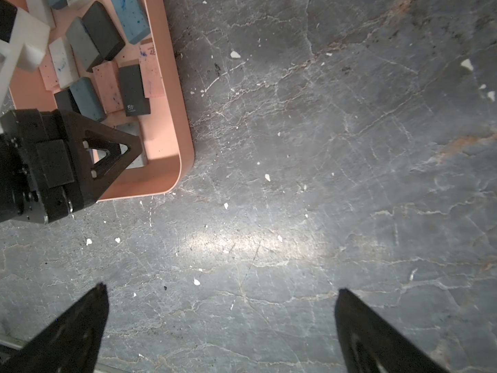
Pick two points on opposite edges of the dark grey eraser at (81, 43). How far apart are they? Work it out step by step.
Physical size ≈ 4.8 cm
Opposite edges: (70, 24), (94, 66)
Size in the image = √((94 - 70)² + (66 - 24)²) = 48 px
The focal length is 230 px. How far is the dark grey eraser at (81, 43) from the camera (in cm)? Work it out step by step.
Distance = focal length · physical size / size in the image = 230 · 4.8 / 48 = 23.0 cm
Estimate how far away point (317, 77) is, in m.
0.187
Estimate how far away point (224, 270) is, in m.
0.253
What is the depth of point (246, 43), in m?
0.199
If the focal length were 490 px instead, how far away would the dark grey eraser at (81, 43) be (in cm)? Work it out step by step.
Distance = focal length · physical size / size in the image = 490 · 4.8 / 48 = 49.0 cm
